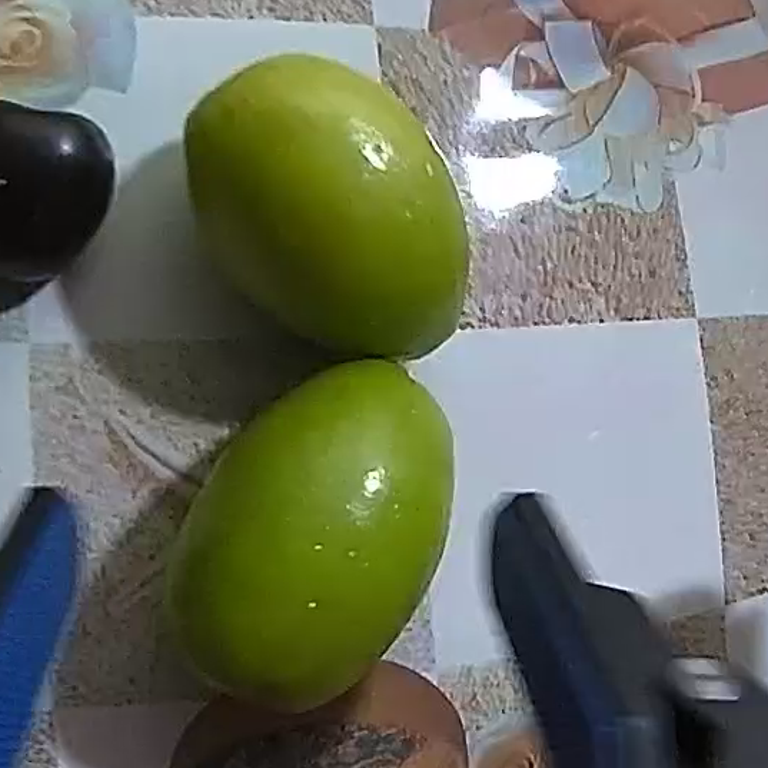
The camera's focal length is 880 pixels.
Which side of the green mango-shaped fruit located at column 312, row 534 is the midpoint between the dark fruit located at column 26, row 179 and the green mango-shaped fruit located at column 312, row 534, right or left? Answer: left
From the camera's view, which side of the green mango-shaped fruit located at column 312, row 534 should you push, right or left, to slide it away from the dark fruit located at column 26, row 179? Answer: left
